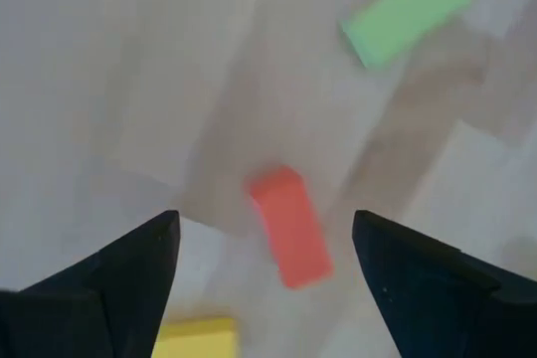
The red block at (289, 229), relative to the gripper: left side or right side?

Right.

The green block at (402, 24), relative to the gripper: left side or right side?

Right.

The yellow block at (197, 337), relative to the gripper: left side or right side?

Left.

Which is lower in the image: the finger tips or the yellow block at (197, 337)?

The yellow block at (197, 337).

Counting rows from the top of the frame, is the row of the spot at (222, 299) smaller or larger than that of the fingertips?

Larger.

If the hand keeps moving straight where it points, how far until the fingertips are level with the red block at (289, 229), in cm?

5.9 centimeters.

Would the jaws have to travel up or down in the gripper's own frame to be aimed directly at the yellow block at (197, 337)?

Down.

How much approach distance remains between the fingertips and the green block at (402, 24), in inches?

3.7 inches.

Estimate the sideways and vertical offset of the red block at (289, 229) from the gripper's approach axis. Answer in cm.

Right: 2.2 centimeters and down: 3.2 centimeters.

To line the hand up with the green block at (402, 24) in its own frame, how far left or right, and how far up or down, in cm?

Right: 8.2 centimeters and up: 7.3 centimeters.

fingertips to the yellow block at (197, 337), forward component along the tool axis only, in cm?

6.4 centimeters.

